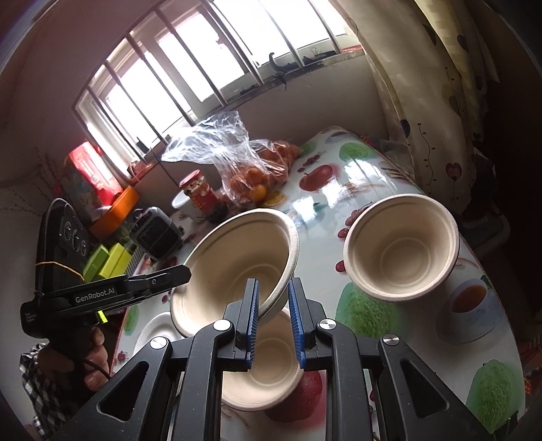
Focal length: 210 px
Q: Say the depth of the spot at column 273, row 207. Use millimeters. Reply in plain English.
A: Maybe 445 mm.
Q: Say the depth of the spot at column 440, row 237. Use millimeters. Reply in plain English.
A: Maybe 168 mm.
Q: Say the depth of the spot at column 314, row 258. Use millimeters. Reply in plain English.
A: Maybe 299 mm.
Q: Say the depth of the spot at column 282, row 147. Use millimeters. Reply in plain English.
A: Maybe 497 mm.
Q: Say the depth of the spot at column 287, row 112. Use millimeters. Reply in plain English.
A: Maybe 580 mm.
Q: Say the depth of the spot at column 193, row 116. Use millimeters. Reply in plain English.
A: Maybe 652 mm.
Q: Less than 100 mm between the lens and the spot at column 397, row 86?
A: No
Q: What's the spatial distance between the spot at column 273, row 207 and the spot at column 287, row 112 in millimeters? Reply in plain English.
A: Just about 352 mm.
